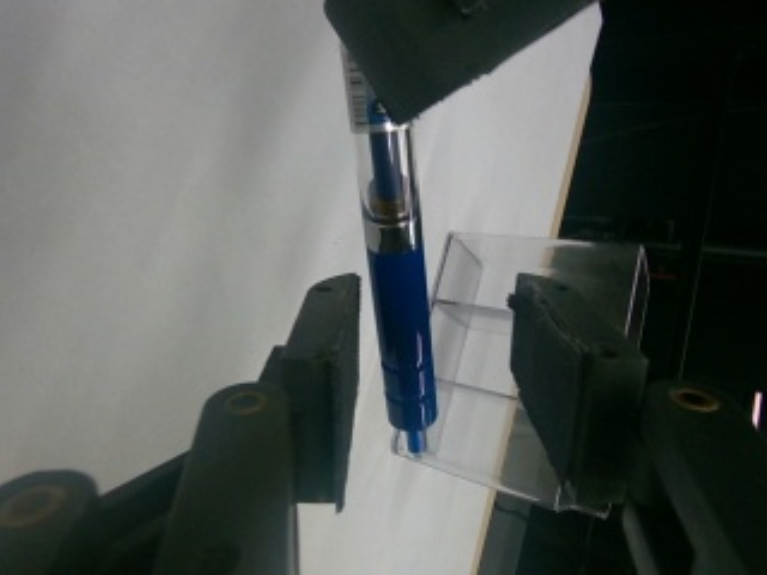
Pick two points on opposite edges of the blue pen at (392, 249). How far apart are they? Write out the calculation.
Actual size ~ 1.1 cm
Edge pixels: (367, 253), (421, 246)
Size in the image = sqrt((421 - 367)**2 + (253 - 246)**2) = 54 px
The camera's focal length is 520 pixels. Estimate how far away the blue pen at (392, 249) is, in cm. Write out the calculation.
Distance = focal length * actual size / size in the image = 520 * 1.1 / 54 = 10.6 cm
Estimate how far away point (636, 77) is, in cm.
134.5
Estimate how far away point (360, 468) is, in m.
0.247
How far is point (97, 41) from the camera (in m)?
0.122
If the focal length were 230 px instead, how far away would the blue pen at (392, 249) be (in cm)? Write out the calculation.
Distance = focal length * actual size / size in the image = 230 * 1.1 / 54 = 4.7 cm
